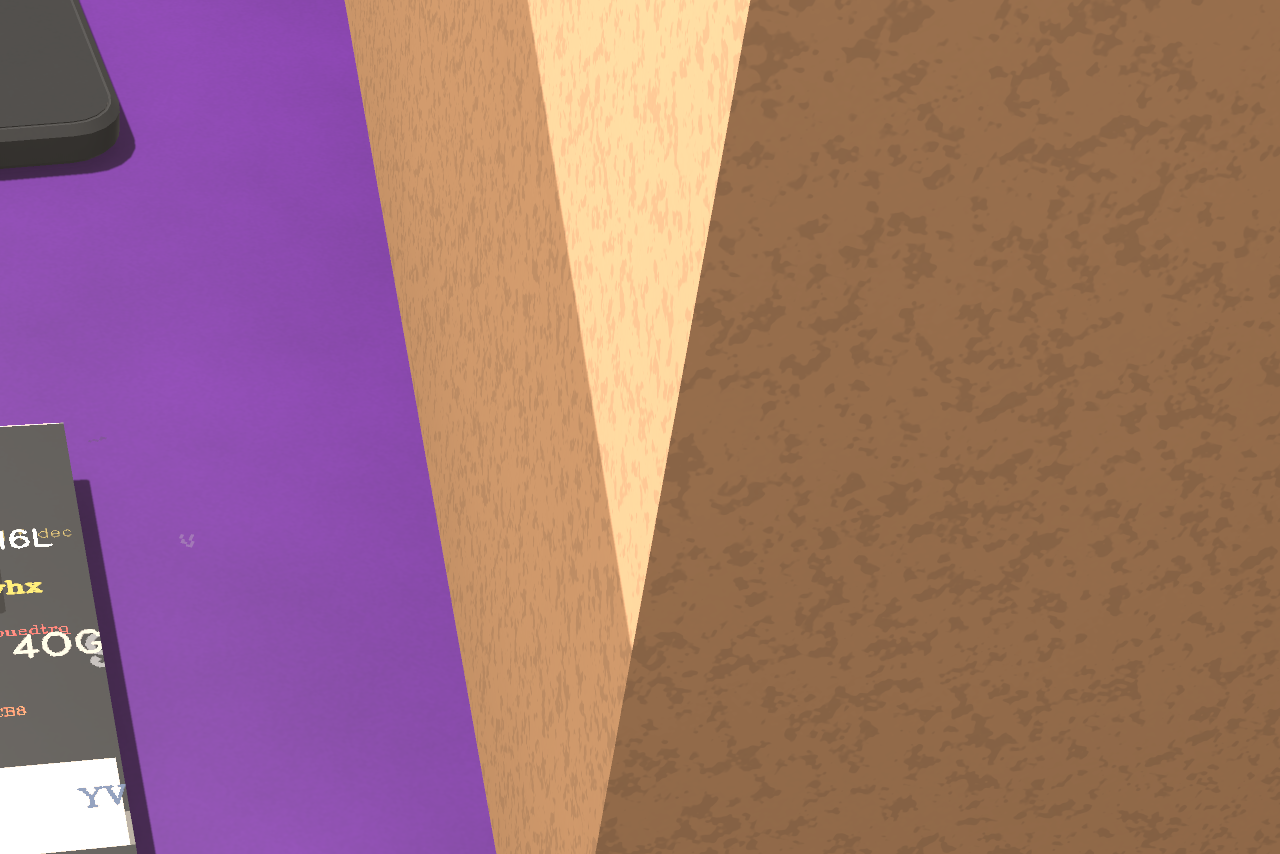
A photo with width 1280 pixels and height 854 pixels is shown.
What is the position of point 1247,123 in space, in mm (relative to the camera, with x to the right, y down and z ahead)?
(57, -28, 267)

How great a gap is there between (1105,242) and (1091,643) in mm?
54

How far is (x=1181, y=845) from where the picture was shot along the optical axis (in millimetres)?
332

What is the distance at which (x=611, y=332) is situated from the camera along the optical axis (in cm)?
30.6

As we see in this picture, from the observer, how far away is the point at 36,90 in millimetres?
494

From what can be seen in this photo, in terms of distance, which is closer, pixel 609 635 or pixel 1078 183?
pixel 1078 183

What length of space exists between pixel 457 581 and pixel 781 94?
0.169 metres

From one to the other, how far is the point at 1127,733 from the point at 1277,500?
3.5 centimetres

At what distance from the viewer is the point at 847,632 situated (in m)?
0.300

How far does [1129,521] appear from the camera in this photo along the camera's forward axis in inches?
11.70

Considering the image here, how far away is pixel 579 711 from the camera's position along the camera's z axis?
0.324 meters

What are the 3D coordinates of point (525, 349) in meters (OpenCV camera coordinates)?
(-0.014, -0.010, 0.357)

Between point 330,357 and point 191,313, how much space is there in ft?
0.081

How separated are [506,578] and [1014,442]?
102mm

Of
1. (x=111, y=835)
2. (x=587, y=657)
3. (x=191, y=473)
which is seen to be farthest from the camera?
(x=191, y=473)

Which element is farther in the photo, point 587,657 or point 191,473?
point 191,473

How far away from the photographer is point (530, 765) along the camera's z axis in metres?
0.355

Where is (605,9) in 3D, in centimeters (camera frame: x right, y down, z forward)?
(-0.4, -4.5, 30.9)

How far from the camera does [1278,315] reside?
28.3 centimetres

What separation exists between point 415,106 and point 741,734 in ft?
0.574

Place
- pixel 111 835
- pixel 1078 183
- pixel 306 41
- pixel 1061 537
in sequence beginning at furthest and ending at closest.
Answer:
pixel 306 41 → pixel 111 835 → pixel 1061 537 → pixel 1078 183

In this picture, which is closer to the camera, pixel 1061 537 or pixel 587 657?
pixel 1061 537

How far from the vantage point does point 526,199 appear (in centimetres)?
35.6
